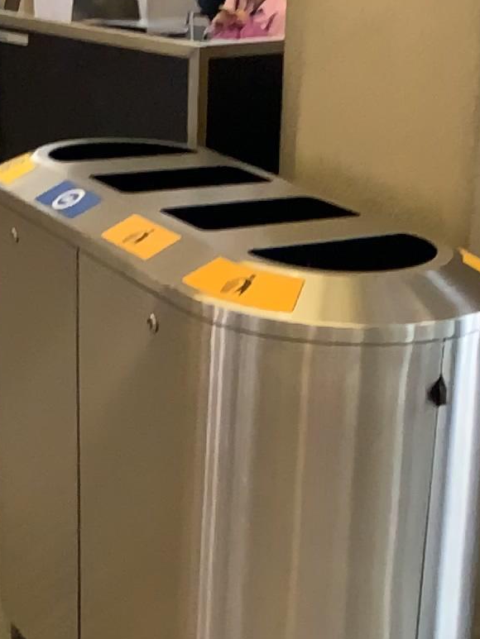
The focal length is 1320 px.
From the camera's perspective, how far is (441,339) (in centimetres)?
177

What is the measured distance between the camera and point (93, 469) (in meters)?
2.16

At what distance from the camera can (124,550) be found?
2114 millimetres

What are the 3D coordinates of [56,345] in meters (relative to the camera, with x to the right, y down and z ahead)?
(-0.31, 0.04, 2.22)

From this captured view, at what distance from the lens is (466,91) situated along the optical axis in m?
2.18

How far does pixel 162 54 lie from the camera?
2.93 metres

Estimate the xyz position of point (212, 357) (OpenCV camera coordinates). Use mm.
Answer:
(-38, 52, 1777)

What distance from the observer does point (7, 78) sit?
3.31 metres

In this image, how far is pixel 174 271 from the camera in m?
1.88

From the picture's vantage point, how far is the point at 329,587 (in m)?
1.83

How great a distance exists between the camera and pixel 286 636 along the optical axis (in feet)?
6.11
